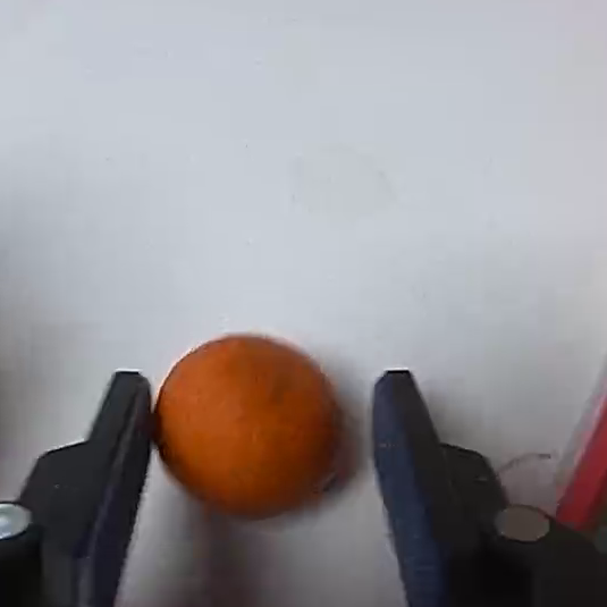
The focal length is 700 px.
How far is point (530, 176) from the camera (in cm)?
16.1
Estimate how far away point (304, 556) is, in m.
0.122
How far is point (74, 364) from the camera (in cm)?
15.4
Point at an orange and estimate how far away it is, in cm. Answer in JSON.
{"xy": [247, 421], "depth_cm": 10.6}
